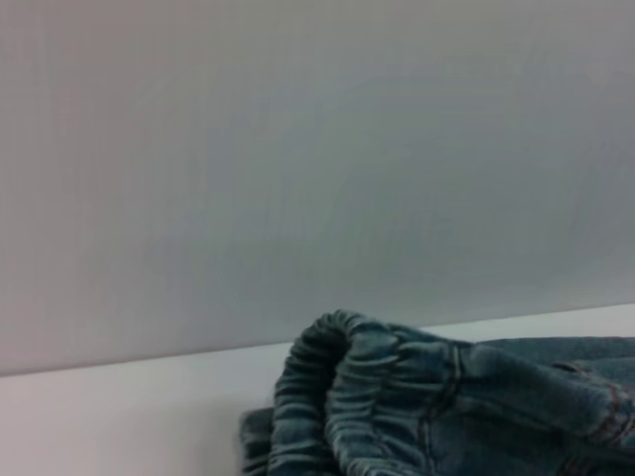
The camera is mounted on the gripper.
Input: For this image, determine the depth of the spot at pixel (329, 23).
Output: The depth is 218 mm.
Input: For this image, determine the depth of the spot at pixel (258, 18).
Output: The depth is 210 mm.
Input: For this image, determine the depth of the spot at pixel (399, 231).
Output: The depth is 295 mm.
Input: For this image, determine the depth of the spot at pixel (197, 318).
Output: The depth is 294 mm.
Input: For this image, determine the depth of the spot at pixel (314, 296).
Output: The depth is 307 mm.
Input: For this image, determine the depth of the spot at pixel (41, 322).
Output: The depth is 268 mm.
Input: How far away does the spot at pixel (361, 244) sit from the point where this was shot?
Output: About 293 mm from the camera.
